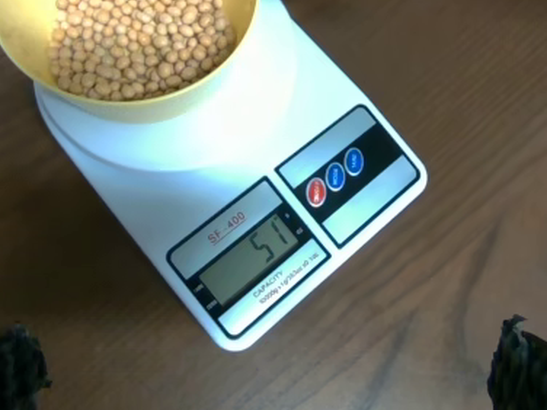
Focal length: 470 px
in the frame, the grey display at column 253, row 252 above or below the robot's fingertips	Above
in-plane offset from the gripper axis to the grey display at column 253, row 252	Left: 0.9 centimeters, down: 6.4 centimeters
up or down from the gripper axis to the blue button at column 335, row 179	Down
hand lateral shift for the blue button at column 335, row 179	Right: 3.5 centimeters
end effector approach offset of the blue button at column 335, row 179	16.7 centimeters
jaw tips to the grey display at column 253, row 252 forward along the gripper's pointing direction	13.5 centimeters
